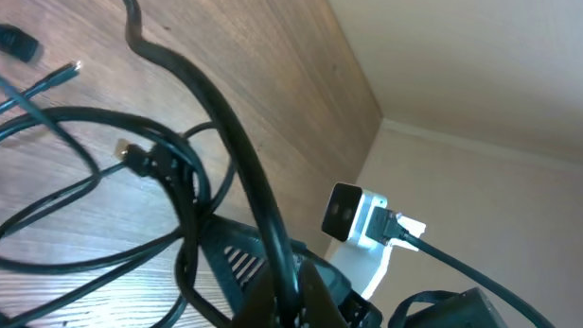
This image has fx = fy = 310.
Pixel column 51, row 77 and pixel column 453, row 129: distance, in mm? 834 millimeters
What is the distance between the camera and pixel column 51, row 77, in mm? 264 millimeters
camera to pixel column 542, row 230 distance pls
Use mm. 681 millimeters
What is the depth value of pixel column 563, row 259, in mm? 649 millimeters
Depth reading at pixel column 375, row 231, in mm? 206 millimeters
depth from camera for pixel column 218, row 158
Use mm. 445 millimeters
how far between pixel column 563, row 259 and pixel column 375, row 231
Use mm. 709 millimeters
